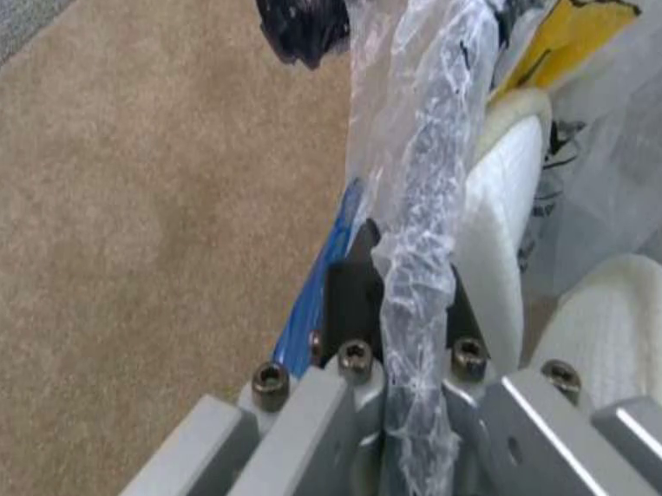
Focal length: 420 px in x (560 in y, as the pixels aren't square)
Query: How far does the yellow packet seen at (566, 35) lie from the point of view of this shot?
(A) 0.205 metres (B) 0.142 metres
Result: B
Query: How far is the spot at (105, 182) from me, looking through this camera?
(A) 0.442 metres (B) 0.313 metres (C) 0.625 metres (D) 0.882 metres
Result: A
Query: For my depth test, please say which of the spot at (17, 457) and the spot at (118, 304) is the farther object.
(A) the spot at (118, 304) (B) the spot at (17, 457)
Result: A
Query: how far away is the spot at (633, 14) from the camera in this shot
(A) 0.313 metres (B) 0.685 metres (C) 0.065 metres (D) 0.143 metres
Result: D
